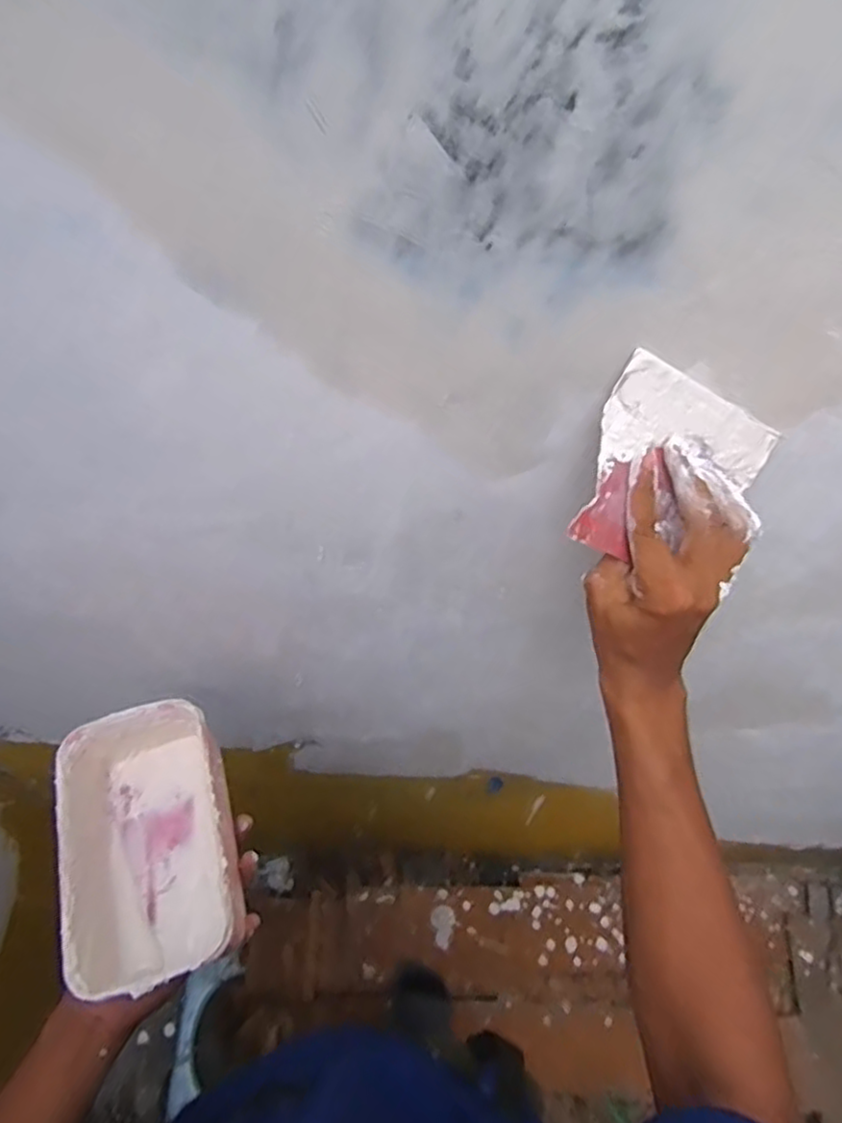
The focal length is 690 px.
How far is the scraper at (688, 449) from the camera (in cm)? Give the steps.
Endpoints: (659, 358), (602, 554)
True span ≈ 12.0 cm
Span in the image = √((659 − 602)² + (554 − 358)²) = 204 px
Depth = focal length × true span / span in the image = 690 × 12.0 / 204 = 40.6 cm
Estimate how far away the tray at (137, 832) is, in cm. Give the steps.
Endpoints: (122, 710), (162, 985)
True span ≈ 21.1 cm
Span in the image = √((162 − 122)² + (985 − 710)²) = 278 px
Depth = focal length × true span / span in the image = 690 × 21.1 / 278 = 52.4 cm
